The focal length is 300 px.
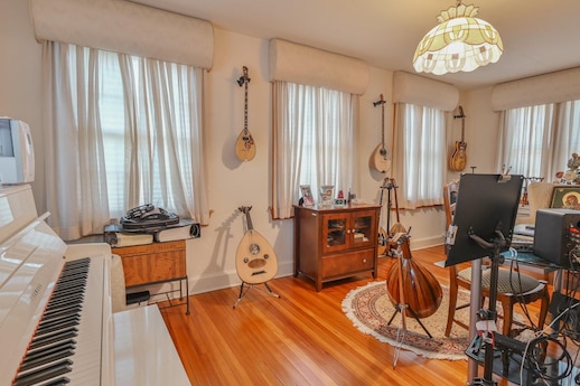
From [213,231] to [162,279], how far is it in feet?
2.30

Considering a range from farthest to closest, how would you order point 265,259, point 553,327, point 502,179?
point 265,259 → point 553,327 → point 502,179

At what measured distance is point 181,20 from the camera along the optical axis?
2.55 meters

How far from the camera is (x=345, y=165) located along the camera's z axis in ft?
11.8

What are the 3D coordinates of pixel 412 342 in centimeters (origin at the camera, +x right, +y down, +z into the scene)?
(84, 102, 198)

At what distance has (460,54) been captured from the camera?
2092 millimetres

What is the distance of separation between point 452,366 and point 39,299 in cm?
206

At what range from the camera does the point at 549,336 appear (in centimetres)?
118

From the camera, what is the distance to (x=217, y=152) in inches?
115

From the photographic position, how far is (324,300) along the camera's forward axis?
2.67 meters

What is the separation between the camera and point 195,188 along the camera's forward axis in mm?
2748

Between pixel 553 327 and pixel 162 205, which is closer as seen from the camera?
pixel 553 327

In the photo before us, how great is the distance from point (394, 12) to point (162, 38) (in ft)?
6.21

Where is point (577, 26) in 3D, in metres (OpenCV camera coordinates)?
(2.54, -1.47, 2.54)

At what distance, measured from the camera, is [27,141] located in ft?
5.67

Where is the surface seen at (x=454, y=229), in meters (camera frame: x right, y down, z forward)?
(0.65, 0.15, 1.14)

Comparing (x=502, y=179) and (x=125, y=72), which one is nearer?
(x=502, y=179)

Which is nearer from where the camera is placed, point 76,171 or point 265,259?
point 76,171

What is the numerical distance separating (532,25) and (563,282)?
7.22ft

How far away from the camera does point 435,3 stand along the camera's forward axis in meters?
2.27

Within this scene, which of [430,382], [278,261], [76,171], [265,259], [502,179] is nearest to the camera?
[502,179]

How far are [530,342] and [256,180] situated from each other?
97.8 inches

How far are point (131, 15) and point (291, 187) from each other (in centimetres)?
199
